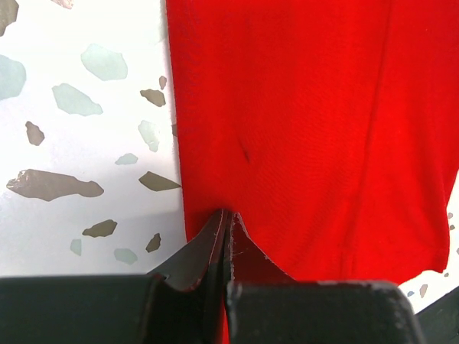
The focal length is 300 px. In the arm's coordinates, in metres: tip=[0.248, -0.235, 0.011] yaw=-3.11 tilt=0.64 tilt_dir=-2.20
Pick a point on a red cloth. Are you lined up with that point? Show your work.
Red cloth: at (327, 96)
Going straight down, the gripper lands at: (224, 214)
Error right in the picture ~ 0.058 m
Error up in the picture ~ 0.056 m
Picture right, in the arm's axes = (cos(yaw), sin(yaw)) = (cos(-3.11), sin(-3.11)) = (-1.000, -0.032)
Picture up, in the arm's axes = (-sin(yaw), cos(yaw)) = (0.032, -1.000)
Move = error right * picture right + error up * picture up = 0.058 * (-1.000, -0.032) + 0.056 * (0.032, -1.000) = (-0.056, -0.058) m
Goal = tip + move = (0.248, -0.235) + (-0.056, -0.058) = (0.192, -0.293) m
Distance to move = sqrt((-0.056)**2 + (-0.058)**2) = 0.081 m
Lined up (within 0.02 m)? 0.081 >= 0.02, so no
